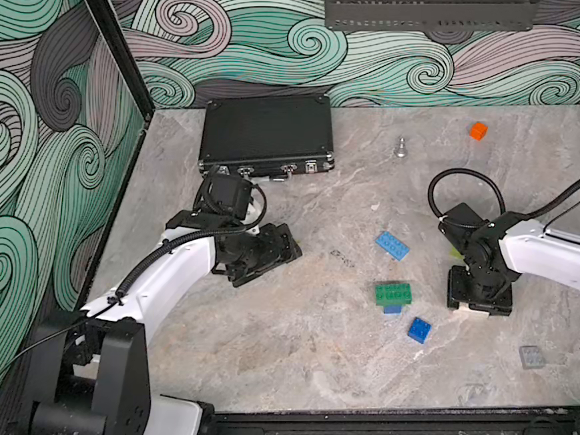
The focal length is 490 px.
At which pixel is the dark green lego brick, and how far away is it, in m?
(386, 295), 0.866 m
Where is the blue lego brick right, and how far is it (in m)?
(418, 329), 0.861 m
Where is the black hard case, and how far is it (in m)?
(300, 137), 1.105 m
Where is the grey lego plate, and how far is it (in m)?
(532, 356), 0.831 m
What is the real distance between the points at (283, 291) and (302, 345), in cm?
11.1
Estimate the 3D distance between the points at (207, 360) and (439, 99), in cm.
79.6
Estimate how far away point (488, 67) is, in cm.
118.9
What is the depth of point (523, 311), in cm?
90.3
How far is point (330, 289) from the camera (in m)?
0.930
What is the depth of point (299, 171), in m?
1.091
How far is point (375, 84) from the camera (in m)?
1.214
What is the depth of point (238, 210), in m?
0.729
